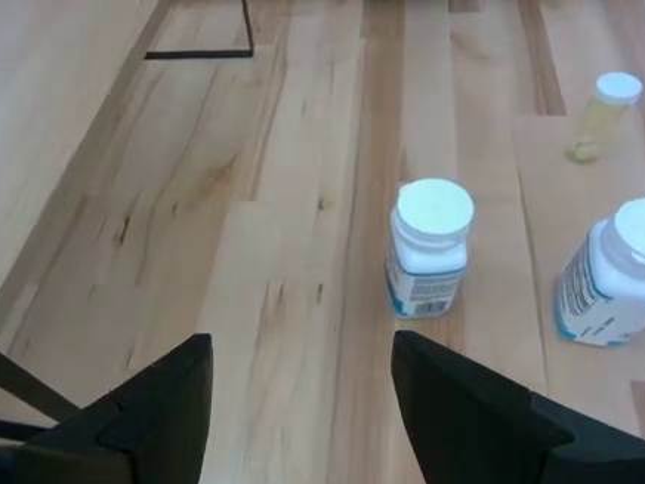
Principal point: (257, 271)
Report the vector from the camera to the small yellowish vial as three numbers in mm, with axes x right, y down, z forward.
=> (237, -120, 310)
